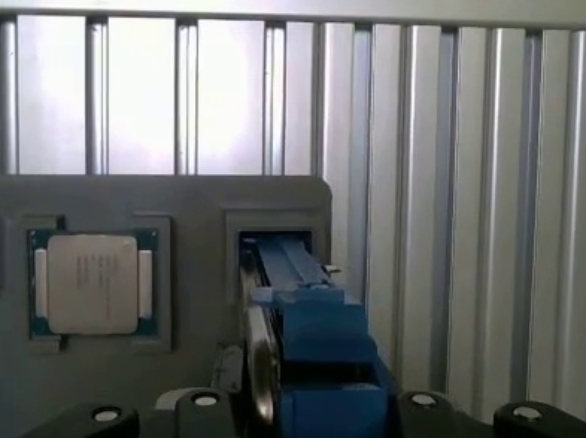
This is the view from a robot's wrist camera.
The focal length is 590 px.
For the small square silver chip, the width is 3.8 centimeters.
